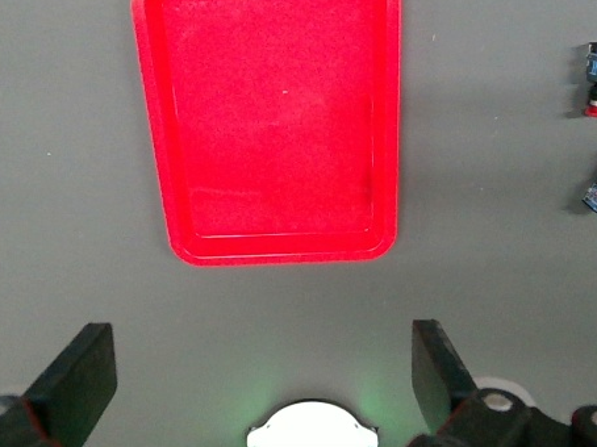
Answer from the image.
[request] How far is the red tray near (268, 109) from where the fingertips are?
[reply] 41.7 cm
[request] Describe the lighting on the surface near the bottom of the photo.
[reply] Faint greenish glow, otherwise even.
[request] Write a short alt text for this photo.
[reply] A robot gripper's view of an empty red tray on a gray surface.
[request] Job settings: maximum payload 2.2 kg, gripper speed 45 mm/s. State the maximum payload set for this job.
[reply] The maximum payload is 2.2 kg.
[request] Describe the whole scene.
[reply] An empty red tray with rounded corners lies on a plain gray surface, running off the top of the view. Dark gripper fingers show at the lower left and right, with a white rounded part between them at the bottom edge. A few small, partly cut-off objects sit at the right edge.
